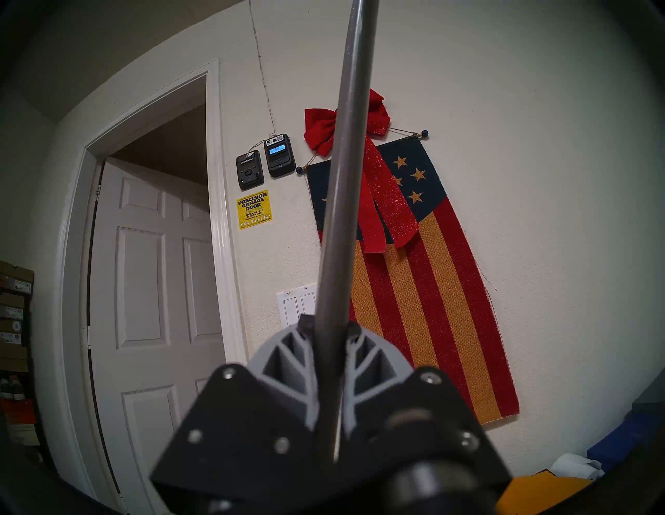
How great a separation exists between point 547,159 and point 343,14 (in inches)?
10.96

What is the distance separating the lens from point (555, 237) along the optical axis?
153 millimetres

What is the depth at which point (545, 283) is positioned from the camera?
0.147 meters

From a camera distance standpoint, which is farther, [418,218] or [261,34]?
[261,34]

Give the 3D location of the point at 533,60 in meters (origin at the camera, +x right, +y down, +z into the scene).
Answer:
(0.206, -0.198, 0.196)

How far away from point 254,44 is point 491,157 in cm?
29.5

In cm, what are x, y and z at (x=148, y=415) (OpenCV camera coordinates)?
(-15.4, 13.4, 18.0)

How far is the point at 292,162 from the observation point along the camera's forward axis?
0.200 metres

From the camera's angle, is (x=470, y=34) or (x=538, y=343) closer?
(x=538, y=343)

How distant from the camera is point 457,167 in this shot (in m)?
0.181

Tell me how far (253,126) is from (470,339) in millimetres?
248

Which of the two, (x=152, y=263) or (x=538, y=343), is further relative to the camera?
(x=152, y=263)

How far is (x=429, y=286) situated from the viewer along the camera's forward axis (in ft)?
0.522

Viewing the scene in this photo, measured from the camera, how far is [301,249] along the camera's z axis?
0.189 m

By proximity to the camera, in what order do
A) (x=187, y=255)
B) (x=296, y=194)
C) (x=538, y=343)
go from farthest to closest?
(x=187, y=255) > (x=296, y=194) > (x=538, y=343)

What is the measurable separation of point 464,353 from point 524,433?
6.8cm

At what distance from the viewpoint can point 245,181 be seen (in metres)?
0.211

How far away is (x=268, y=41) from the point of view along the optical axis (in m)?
0.264

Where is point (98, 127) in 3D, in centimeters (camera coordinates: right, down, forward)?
(-33.5, -18.5, 29.0)

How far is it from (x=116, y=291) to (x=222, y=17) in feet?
1.352

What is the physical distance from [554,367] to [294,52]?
0.362m

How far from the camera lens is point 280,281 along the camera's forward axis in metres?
0.186

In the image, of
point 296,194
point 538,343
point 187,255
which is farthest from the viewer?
point 187,255
